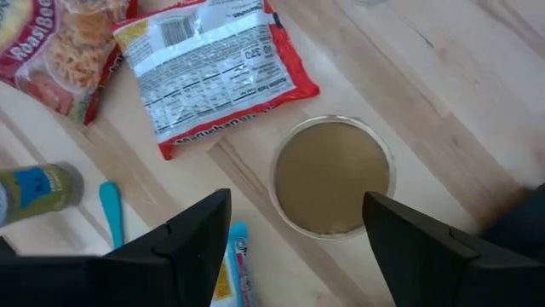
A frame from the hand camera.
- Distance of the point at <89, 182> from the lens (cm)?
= 26.1
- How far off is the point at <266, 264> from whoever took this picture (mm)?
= 246
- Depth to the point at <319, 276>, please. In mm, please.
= 242
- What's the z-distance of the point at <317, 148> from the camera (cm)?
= 12.6
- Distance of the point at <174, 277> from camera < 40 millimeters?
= No
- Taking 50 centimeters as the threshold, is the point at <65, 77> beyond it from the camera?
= No
